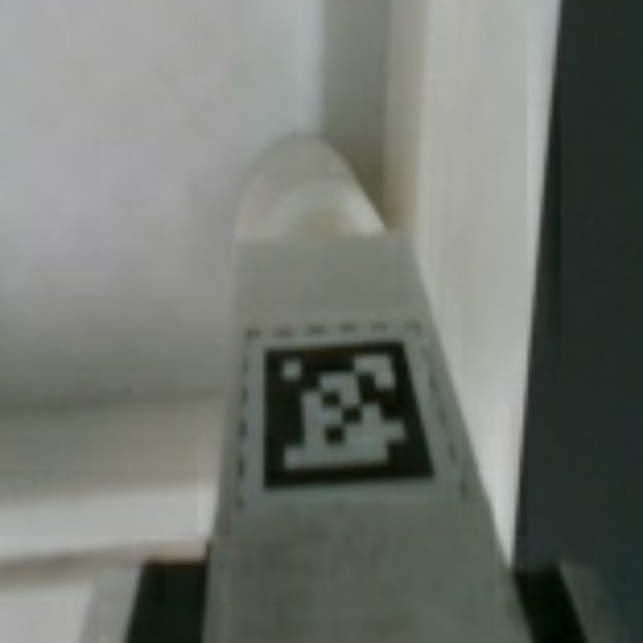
Let me know the depth of the point at (579, 175). Give it in millimeters. Reply in plain English. Looks like 167 millimetres.
Where along the depth axis is the point at (216, 265), counting from the camera? Give it in millimeters. Reply in plain English. Estimated at 151 millimetres.
How far away does the point at (26, 35) sit from the point where this was shot? Give it in millimeters. Reply in plain English. Roughly 134 millimetres.
Length of the straight line joining the point at (216, 265) and the point at (579, 175)? Give it in millimeters. Reply in plain English. Looks like 92 millimetres.
The point at (92, 274) or the point at (632, 566): which one is nearer the camera? Reply in plain English. The point at (92, 274) is closest.
Work out how far the point at (109, 129) is from the camera's viewpoint. Give it in millimeters. Reply in plain English. 141 millimetres, roughly.
